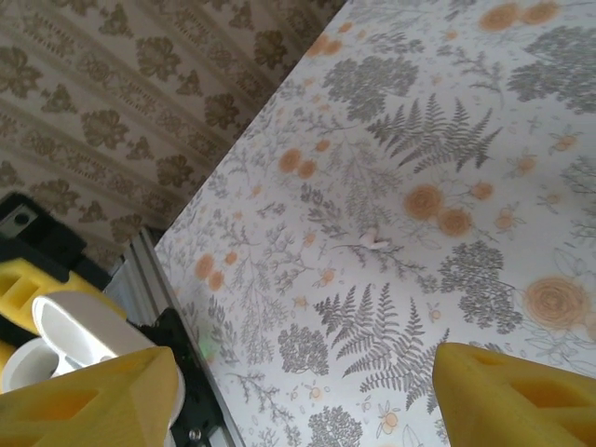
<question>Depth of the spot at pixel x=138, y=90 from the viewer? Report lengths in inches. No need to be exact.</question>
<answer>23 inches</answer>
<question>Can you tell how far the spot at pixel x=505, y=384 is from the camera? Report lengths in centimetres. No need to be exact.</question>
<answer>7 centimetres</answer>
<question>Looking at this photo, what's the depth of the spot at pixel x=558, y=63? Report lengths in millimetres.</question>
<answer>352 millimetres</answer>
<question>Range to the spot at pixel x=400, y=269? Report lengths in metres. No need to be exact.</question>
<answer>0.36 metres</answer>
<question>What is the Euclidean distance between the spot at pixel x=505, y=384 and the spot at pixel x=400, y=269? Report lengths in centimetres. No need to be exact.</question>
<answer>30 centimetres</answer>
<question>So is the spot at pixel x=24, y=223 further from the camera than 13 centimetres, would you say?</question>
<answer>yes</answer>
